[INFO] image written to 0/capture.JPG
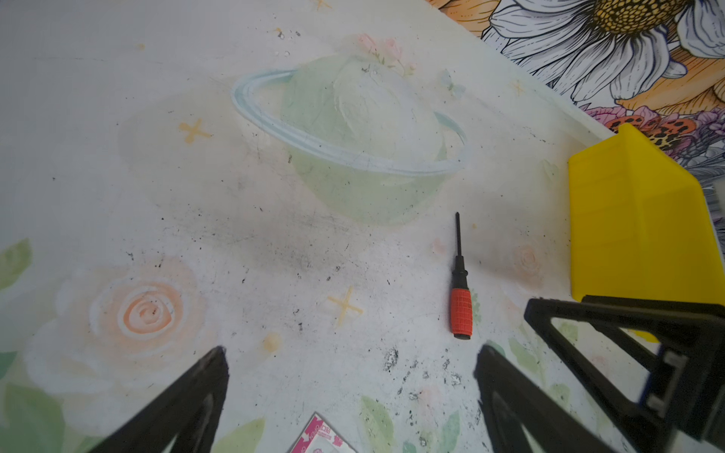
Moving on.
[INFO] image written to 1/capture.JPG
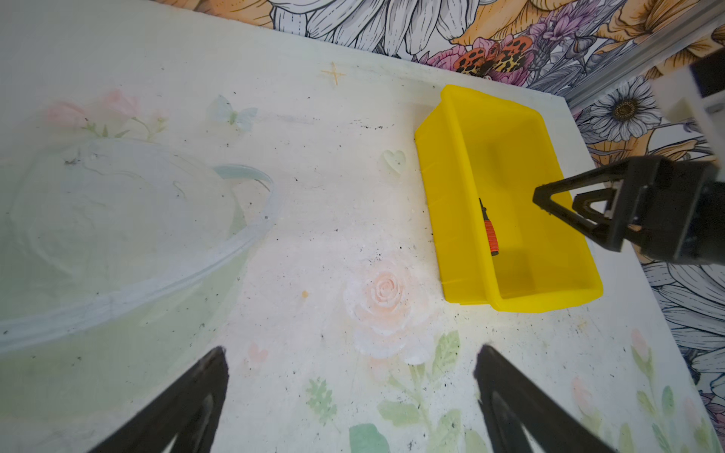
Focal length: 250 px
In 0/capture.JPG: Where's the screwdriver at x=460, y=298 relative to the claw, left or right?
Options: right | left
right
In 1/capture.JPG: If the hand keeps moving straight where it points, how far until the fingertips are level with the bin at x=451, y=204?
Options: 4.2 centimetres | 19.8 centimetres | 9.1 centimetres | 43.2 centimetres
19.8 centimetres
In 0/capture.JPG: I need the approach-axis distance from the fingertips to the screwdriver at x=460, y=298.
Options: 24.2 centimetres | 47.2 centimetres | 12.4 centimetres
12.4 centimetres
